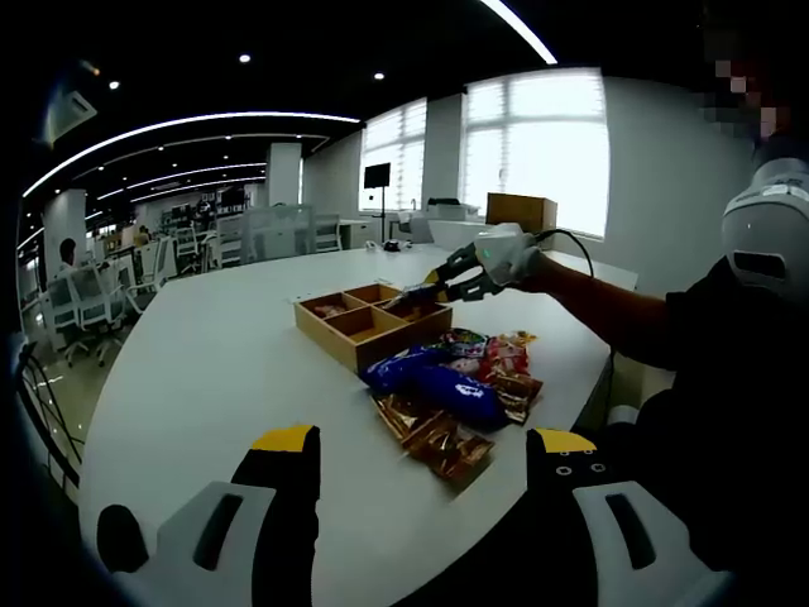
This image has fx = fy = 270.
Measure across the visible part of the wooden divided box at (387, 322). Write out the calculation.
Actual span: about 23.2 cm
Edge pixels: (314, 340), (451, 307)
Span in pixels = sqrt((451 - 314)^2 + (340 - 307)^2) = 141 px
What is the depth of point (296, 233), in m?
1.294
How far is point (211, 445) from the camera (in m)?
0.181
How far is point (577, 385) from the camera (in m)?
0.318
